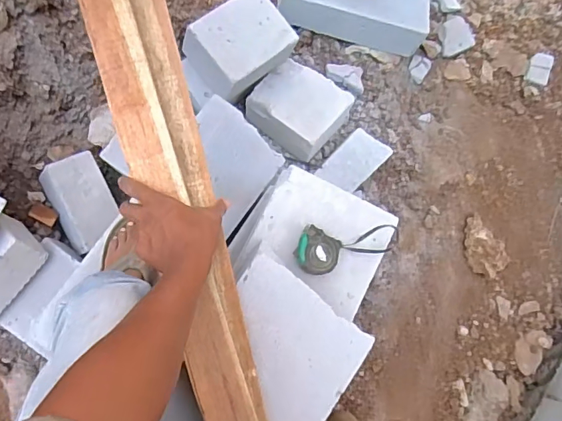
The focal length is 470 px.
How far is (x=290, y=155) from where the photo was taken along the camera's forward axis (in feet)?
3.756

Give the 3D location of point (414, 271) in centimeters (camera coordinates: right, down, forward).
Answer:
(33.6, 15.9, 122.9)

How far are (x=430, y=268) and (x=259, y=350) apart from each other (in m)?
0.748

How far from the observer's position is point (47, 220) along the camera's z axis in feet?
3.309

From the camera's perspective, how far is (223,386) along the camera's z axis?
0.532 m

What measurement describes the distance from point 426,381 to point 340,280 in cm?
67.0

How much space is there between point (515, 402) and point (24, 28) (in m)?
1.421

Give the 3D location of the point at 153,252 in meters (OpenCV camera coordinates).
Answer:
(-0.139, 0.045, 0.498)

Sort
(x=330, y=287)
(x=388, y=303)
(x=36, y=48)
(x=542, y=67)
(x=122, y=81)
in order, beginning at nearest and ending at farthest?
1. (x=122, y=81)
2. (x=330, y=287)
3. (x=36, y=48)
4. (x=388, y=303)
5. (x=542, y=67)

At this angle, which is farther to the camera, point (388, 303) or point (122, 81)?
point (388, 303)

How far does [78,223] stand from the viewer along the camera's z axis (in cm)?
95.1

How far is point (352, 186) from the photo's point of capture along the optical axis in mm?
1132

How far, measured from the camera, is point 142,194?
520mm

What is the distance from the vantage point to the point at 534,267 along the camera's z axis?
1318 millimetres

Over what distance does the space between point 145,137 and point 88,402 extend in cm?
32.7

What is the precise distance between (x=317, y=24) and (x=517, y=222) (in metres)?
0.741

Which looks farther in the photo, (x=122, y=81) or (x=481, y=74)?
(x=481, y=74)

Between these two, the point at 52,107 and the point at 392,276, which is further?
the point at 392,276

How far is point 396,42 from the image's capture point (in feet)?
4.200

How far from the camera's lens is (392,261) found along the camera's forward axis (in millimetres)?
1213

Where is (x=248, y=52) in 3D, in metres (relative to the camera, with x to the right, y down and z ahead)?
(-0.071, -0.329, 0.991)

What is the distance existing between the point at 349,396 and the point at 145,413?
98.1cm

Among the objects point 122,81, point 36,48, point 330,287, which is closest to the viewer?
point 122,81
